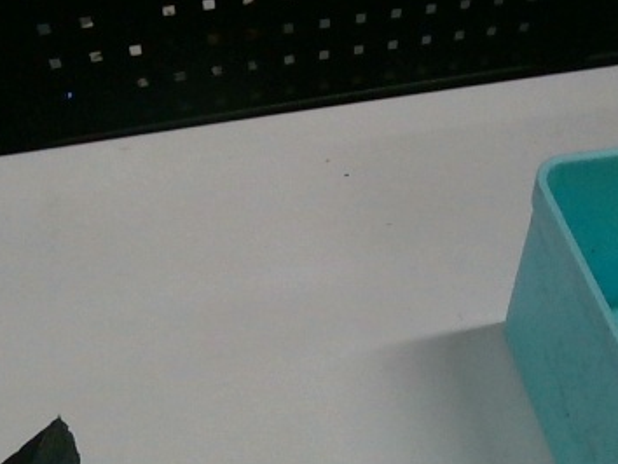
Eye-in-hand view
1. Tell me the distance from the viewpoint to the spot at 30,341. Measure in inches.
approx. 13.7 inches
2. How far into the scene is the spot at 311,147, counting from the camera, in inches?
approx. 19.7 inches
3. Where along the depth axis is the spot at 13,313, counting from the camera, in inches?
approx. 14.2 inches
